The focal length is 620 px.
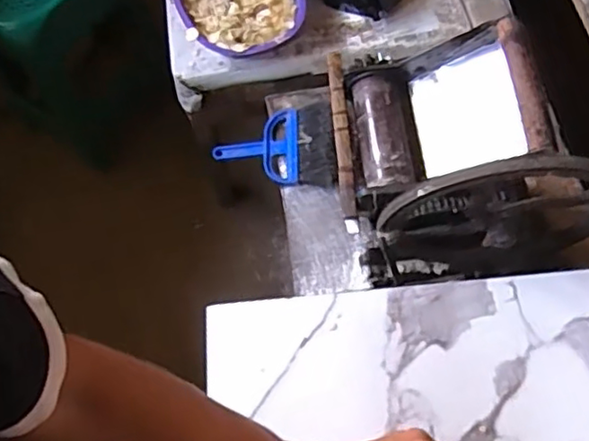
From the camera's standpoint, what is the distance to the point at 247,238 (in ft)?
5.259

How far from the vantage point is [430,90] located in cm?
107.9

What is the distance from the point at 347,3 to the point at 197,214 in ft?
2.487

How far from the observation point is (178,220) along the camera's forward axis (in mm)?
1660

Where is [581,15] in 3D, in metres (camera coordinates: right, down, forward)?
(0.499, -0.362, 1.058)

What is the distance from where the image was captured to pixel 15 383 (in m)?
0.354

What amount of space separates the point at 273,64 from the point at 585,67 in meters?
0.530

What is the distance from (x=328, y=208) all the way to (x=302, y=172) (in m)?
0.069

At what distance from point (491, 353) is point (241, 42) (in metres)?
0.635

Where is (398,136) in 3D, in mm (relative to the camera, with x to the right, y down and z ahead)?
(119, -101, 715)

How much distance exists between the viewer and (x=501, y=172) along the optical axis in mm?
574

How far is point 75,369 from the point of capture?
0.396m

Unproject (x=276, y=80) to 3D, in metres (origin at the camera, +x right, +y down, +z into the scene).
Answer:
(-0.033, -0.259, 1.100)

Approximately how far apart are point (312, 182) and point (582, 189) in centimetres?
40.1

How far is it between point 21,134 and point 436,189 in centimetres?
141.8

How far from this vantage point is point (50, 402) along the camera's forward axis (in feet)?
1.216

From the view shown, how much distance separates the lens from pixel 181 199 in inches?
65.33

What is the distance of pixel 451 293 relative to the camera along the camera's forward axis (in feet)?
2.170
